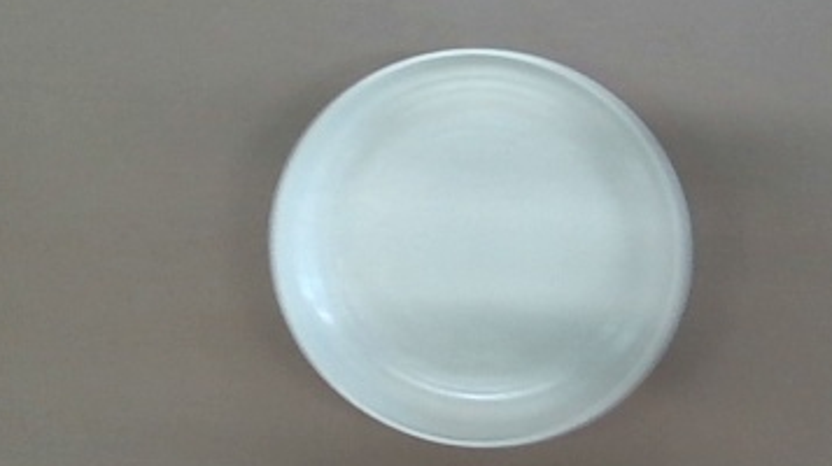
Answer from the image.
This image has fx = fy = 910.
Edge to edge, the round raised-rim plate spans 8 in.
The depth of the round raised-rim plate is 18 in.
